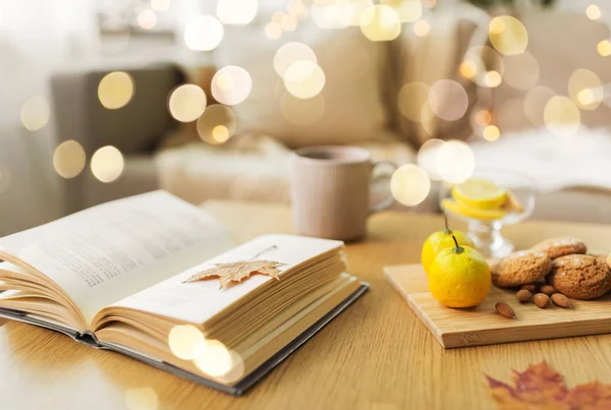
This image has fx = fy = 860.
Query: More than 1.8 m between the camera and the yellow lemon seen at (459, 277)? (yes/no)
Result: No.
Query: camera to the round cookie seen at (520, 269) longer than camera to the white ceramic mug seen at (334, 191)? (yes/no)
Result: No.
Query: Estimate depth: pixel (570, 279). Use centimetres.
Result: It's 82.2 cm away.
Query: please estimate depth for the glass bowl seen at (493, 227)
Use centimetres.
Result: Depth: 101.5 cm.
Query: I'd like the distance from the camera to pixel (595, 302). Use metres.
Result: Its depth is about 0.818 m.
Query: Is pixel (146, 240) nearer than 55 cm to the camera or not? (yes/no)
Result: No.
